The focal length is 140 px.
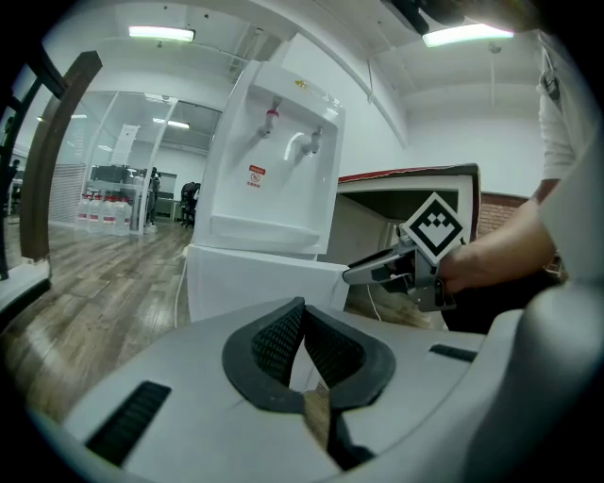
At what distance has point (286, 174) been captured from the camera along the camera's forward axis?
309mm

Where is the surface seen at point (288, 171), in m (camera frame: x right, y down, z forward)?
(-0.033, -0.156, 0.310)

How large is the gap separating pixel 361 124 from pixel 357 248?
122.7 cm

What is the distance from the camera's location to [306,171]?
332 mm

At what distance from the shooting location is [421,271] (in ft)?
0.517

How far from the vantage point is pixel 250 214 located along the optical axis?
280 millimetres

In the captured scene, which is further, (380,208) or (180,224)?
(180,224)

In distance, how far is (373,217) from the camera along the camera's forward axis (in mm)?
1407

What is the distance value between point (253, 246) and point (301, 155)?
0.802 feet

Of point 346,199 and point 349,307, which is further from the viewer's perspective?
point 346,199

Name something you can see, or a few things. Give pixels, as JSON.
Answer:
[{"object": "water dispenser", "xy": [282, 159]}]

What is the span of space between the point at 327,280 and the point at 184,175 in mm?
5558

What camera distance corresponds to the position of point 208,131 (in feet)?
10.160

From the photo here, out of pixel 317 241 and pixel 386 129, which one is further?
pixel 386 129

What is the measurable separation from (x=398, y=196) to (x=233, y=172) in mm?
693

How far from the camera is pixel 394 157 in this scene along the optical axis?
1.680 meters

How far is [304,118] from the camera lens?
290mm

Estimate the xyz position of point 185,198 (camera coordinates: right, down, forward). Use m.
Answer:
(-3.192, -1.098, 3.172)
